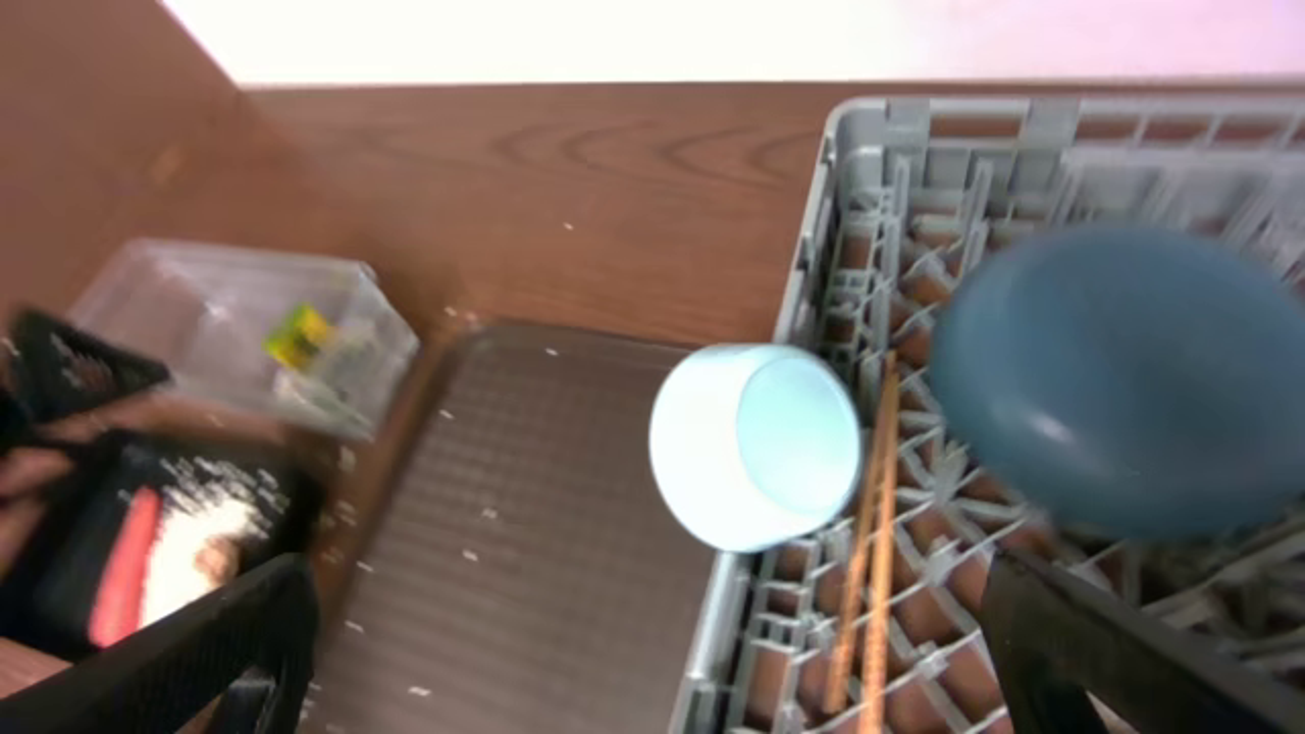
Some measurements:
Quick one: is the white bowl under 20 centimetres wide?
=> yes
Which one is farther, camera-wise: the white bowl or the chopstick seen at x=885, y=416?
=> chopstick
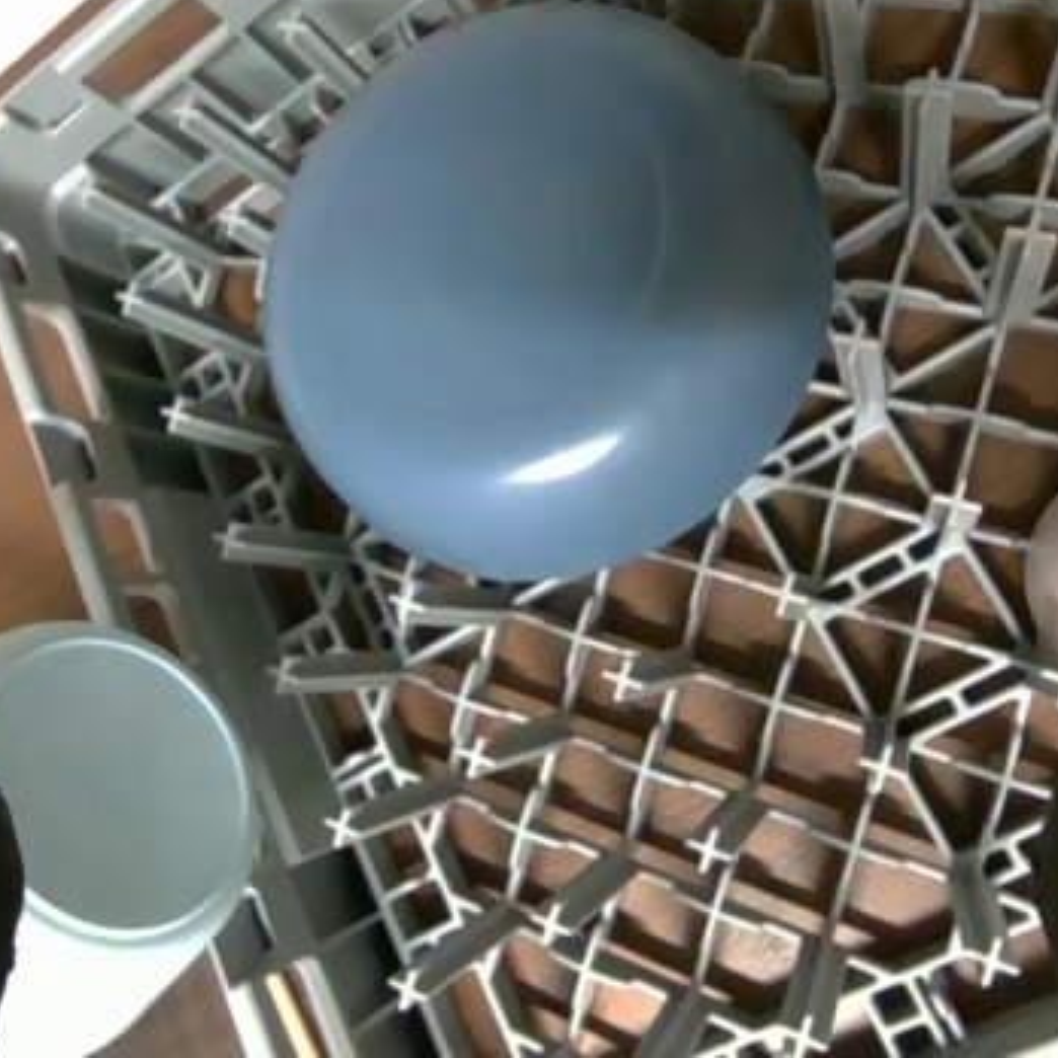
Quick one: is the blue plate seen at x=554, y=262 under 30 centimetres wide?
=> yes
